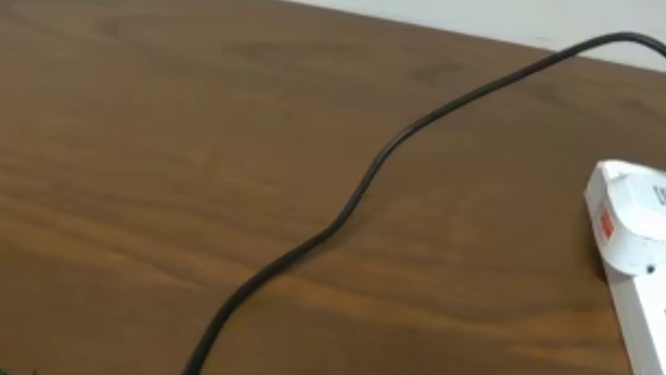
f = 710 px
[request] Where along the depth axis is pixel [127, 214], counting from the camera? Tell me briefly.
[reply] 36.7 cm from the camera.
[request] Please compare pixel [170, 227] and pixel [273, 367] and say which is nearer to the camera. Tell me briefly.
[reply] Pixel [273, 367] is the nearer one.
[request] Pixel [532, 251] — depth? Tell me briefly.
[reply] Depth: 38.2 cm.
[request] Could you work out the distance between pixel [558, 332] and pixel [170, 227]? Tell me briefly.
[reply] Looks like 19.8 cm.
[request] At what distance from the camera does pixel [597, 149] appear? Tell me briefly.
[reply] 47.9 cm.
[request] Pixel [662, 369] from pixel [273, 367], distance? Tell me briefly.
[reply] Around 16.4 cm.
